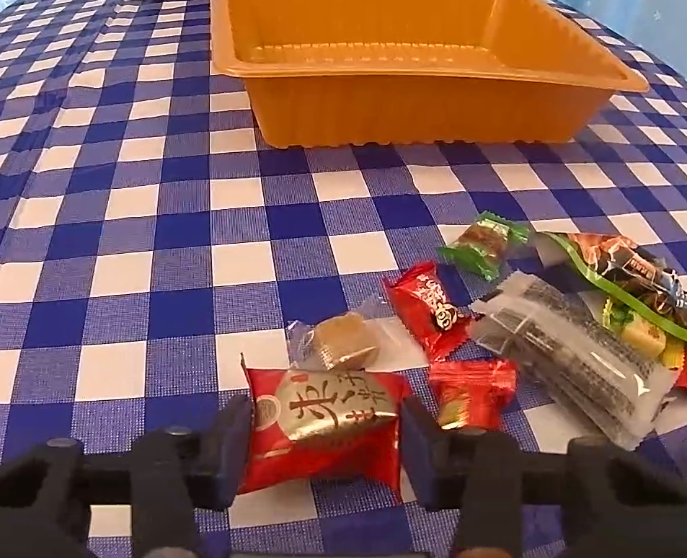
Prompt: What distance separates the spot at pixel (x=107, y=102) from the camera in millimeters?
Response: 350 mm.

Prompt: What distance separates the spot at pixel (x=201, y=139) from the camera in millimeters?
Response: 320 mm.

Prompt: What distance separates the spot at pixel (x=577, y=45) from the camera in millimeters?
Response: 350 mm.

